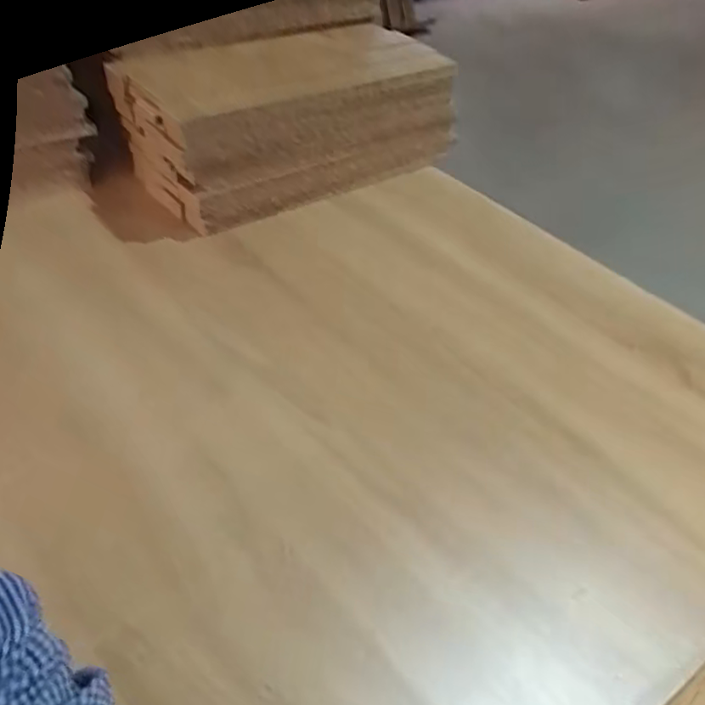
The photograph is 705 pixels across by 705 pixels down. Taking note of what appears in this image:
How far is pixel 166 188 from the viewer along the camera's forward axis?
82.8cm

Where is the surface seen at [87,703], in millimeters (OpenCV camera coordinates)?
(-133, 176, 321)

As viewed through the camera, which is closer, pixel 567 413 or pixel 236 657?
pixel 236 657

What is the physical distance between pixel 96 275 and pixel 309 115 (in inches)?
13.08

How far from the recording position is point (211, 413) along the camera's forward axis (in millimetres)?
610

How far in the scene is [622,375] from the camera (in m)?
0.725

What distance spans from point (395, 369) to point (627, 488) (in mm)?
256

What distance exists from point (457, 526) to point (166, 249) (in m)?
0.482

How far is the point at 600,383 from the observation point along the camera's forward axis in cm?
71.0

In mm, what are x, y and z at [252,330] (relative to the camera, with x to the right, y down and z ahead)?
(-108, -23, 693)

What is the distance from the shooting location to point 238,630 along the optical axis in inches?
18.63

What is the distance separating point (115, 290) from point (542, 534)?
1.687 feet

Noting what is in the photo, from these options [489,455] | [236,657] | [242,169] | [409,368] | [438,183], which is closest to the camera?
[236,657]

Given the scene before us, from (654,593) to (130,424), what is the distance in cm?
47.8

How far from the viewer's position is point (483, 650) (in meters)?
0.489

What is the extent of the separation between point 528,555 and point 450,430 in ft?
0.479

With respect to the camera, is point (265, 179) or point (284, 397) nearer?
point (284, 397)

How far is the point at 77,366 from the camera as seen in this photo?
625 mm

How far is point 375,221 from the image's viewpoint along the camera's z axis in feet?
2.875

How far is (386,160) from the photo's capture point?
97.8cm

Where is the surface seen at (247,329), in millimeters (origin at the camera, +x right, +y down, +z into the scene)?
(-113, -24, 694)

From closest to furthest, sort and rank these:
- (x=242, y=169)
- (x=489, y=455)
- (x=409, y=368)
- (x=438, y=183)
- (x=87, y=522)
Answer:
(x=87, y=522), (x=489, y=455), (x=409, y=368), (x=242, y=169), (x=438, y=183)

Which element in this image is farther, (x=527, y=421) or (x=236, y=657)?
(x=527, y=421)
